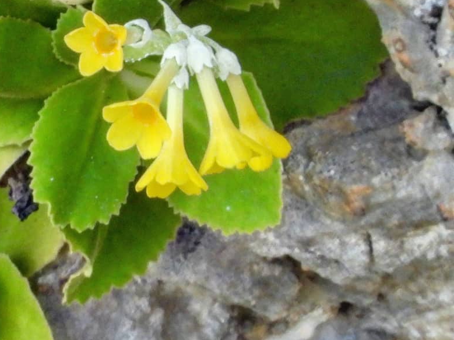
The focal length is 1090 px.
distance camera to the yellow flower cluster:
0.25 meters
the rosette of leaves seen at (42, 102) distance from viewpoint:
0.29 meters
pixel (433, 64) to the rosette of leaves seen at (42, 102) dist:
0.10 meters
depth reading for pixel (326, 304):
0.31 meters
straight-line distance pixel (336, 328) to the yellow flower cluster seen at (171, 128):
0.10 meters
camera depth of pixel (50, 268):
0.31 meters
pixel (50, 268)–pixel (326, 304) distance:
0.08 meters
front-most of pixel (336, 328), pixel (433, 64):
pixel (433, 64)
